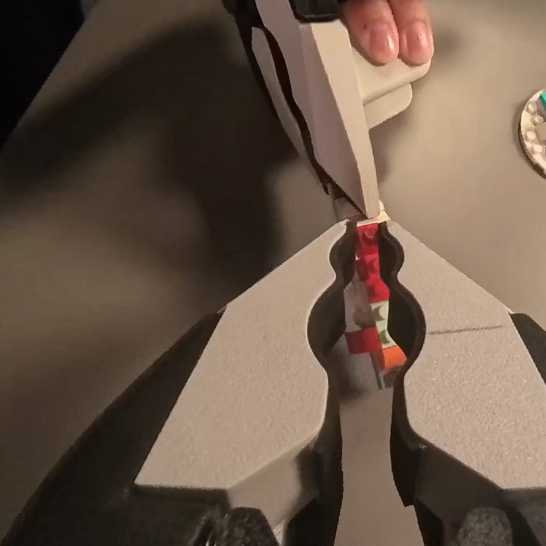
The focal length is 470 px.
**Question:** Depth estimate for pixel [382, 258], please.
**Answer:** I'd estimate 12.4 centimetres.

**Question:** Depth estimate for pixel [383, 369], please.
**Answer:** I'd estimate 15.9 centimetres.

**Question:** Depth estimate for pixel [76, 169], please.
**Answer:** I'd estimate 24.1 centimetres.

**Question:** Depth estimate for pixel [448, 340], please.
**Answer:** I'd estimate 8.4 centimetres.

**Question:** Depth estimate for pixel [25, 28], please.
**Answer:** I'd estimate 26.5 centimetres.

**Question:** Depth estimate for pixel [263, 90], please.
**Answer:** I'd estimate 22.3 centimetres.

